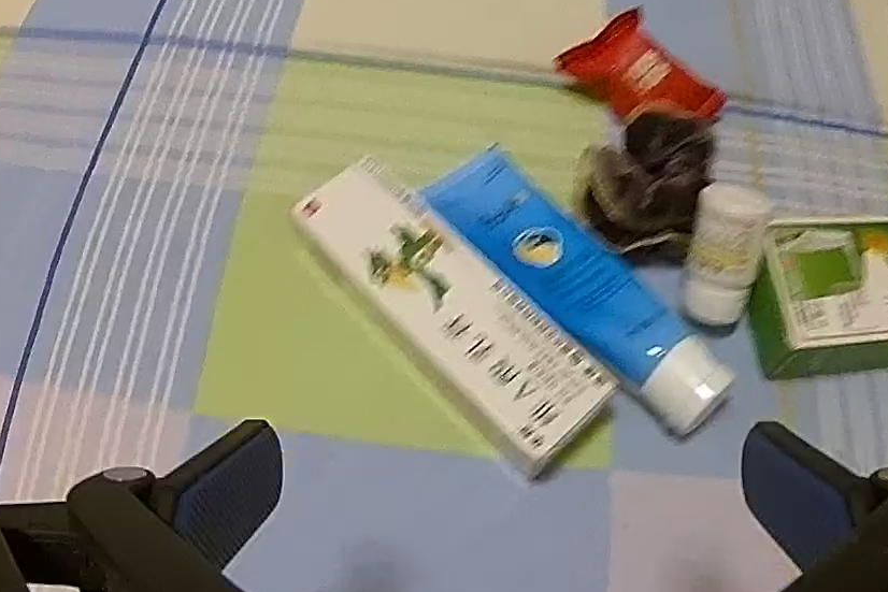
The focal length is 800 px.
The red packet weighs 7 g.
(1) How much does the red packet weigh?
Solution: The red packet weighs 7 g.
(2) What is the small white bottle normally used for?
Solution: Holding small contents
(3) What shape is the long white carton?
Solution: A long rectangular box
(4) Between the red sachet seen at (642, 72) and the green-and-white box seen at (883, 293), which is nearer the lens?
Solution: The green-and-white box
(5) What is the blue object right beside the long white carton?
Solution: Tube
